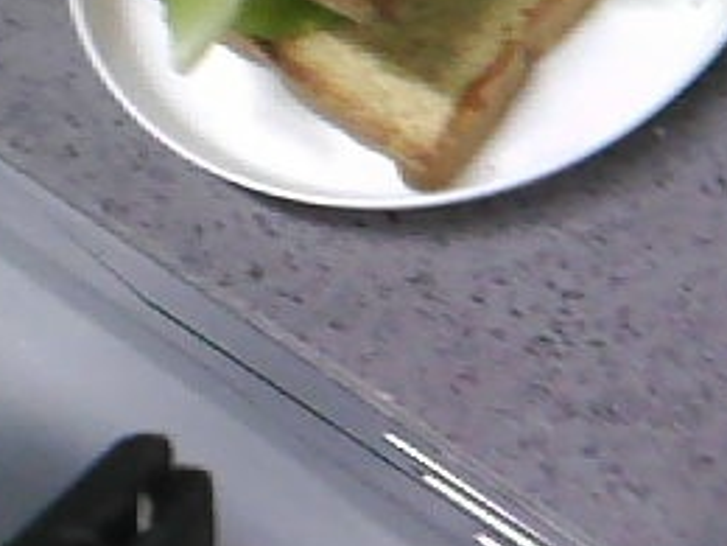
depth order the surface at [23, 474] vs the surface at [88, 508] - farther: the surface at [23, 474]
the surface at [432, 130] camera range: 30.8 centimeters
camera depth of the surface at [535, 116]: 32.0 centimeters
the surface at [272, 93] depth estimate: 34.1 centimeters
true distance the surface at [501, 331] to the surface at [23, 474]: 108.3 centimeters
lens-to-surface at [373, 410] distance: 31.3 centimeters
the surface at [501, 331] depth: 31.0 centimeters
